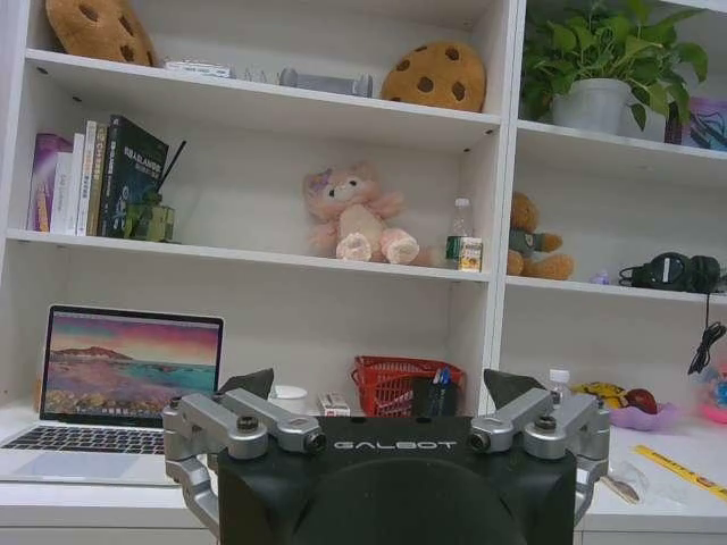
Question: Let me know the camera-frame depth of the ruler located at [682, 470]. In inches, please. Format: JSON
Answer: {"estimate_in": 32.3}

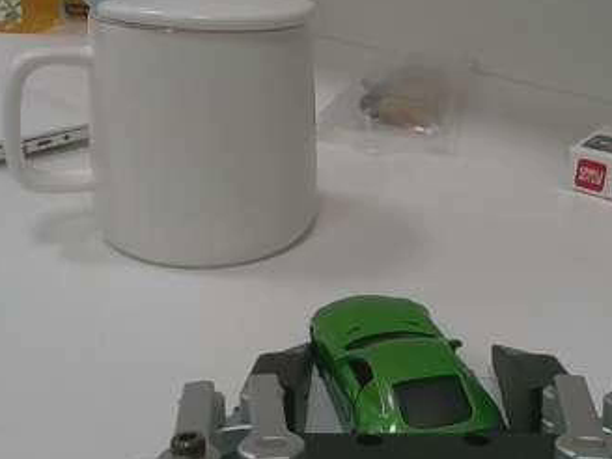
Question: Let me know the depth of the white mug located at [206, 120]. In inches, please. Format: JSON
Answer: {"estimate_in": 10.3}

